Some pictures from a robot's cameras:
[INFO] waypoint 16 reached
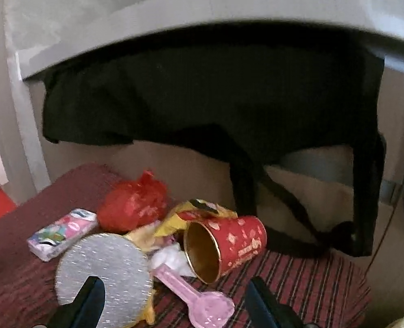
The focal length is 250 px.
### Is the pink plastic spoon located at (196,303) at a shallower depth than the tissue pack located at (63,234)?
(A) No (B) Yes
(B) Yes

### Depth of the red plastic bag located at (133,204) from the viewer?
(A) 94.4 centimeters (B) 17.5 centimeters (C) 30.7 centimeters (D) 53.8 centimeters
(C) 30.7 centimeters

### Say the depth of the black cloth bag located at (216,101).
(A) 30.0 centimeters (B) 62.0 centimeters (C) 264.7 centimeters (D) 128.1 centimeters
(A) 30.0 centimeters

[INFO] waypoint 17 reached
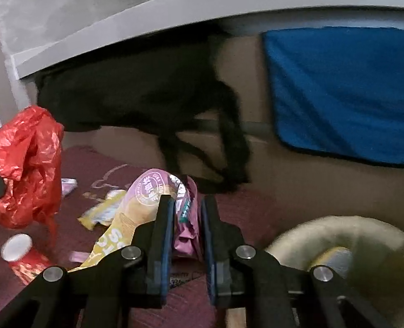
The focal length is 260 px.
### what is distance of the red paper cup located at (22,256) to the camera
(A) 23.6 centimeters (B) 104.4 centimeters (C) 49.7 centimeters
(A) 23.6 centimeters

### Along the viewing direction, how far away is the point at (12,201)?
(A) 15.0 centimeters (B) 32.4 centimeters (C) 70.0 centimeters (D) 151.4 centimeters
(A) 15.0 centimeters

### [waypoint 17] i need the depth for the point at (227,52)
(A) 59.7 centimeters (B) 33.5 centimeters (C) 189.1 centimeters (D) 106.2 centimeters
(B) 33.5 centimeters

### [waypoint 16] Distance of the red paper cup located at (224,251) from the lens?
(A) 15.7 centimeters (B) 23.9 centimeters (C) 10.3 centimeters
(B) 23.9 centimeters

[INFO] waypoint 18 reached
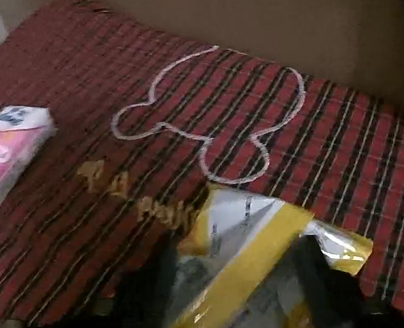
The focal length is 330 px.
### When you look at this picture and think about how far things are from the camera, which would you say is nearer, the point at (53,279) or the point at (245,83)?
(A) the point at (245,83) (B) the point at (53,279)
(B) the point at (53,279)

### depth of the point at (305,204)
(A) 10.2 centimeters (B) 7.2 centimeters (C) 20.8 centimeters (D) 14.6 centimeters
(D) 14.6 centimeters

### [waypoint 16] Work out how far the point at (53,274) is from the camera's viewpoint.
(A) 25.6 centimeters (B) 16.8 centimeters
(A) 25.6 centimeters

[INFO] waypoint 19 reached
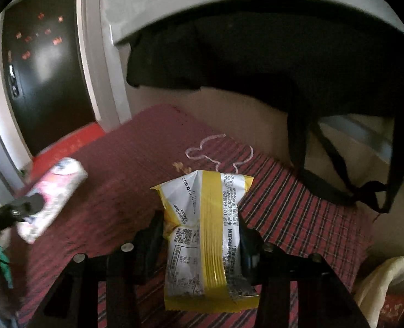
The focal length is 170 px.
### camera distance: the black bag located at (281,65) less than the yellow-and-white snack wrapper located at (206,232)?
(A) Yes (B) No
(B) No

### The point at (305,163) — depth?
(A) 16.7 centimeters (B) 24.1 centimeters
(B) 24.1 centimeters

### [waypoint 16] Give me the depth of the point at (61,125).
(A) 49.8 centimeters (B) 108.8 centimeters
(A) 49.8 centimeters

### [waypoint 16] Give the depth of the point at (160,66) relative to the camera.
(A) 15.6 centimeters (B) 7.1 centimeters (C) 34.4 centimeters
(C) 34.4 centimeters

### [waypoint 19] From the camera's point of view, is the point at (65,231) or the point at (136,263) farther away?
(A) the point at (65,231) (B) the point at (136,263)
(A) the point at (65,231)

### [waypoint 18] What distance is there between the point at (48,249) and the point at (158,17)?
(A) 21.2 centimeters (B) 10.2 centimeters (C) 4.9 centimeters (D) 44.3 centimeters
(A) 21.2 centimeters

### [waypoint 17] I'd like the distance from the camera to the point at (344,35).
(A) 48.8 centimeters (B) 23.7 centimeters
(B) 23.7 centimeters

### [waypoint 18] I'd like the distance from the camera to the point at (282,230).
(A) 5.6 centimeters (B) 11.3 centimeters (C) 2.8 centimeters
(B) 11.3 centimeters

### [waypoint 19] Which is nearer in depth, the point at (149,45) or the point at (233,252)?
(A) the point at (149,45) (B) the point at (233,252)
(B) the point at (233,252)

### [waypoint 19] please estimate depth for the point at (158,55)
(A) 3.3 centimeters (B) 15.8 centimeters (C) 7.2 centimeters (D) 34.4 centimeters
(D) 34.4 centimeters

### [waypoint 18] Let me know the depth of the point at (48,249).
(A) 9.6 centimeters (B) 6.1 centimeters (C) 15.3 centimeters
(C) 15.3 centimeters

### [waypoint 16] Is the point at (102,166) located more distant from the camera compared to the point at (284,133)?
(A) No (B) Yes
(B) Yes

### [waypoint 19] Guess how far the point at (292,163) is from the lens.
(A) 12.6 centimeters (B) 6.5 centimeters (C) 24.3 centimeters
(C) 24.3 centimeters

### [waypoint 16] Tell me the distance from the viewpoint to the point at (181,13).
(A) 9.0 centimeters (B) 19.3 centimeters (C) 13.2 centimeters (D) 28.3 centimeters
(D) 28.3 centimeters

